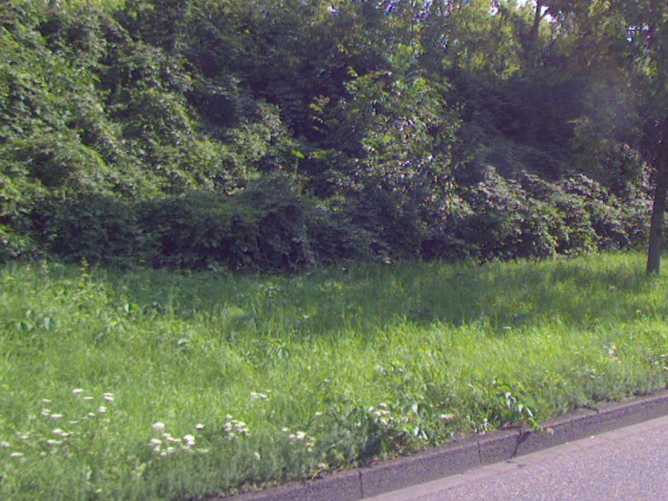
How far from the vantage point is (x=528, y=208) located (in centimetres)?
1697

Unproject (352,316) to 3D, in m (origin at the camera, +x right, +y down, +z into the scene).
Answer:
(0.19, 0.65, 8.80)

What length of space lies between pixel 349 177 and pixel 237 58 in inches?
171

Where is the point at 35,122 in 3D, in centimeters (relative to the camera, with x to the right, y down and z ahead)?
(-415, -171, 1205)

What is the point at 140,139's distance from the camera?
14127 mm

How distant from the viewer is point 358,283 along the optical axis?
11.4 m

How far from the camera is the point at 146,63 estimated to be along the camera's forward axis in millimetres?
15642

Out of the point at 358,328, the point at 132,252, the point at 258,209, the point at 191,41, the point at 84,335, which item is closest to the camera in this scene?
the point at 84,335

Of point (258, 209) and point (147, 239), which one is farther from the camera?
point (258, 209)

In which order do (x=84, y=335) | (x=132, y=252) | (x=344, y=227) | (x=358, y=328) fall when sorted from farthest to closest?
(x=344, y=227) → (x=132, y=252) → (x=358, y=328) → (x=84, y=335)

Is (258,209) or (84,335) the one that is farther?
(258,209)

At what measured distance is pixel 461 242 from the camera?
14664 millimetres

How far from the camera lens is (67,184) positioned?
11.6 meters

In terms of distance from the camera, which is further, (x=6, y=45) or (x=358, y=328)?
(x=6, y=45)

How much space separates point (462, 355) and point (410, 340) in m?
0.68

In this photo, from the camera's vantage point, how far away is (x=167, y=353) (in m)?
6.41

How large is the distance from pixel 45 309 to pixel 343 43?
35.2 feet

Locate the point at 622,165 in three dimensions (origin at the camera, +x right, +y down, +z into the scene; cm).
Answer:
(783, -222, 2347)

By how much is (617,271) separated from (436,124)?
17.1 feet

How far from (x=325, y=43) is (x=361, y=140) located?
3.18 meters

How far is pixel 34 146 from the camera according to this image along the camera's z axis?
39.6 feet

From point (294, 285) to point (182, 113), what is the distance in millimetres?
5432

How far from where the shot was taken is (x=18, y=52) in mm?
14069
